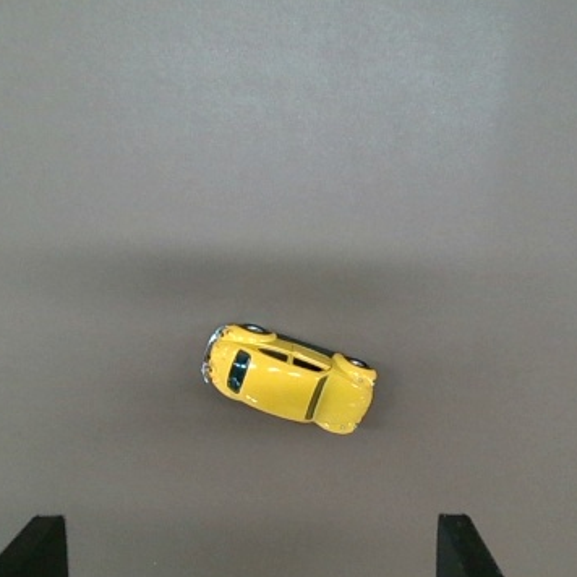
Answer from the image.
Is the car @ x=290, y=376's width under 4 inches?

Yes

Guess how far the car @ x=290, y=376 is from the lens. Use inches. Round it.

15

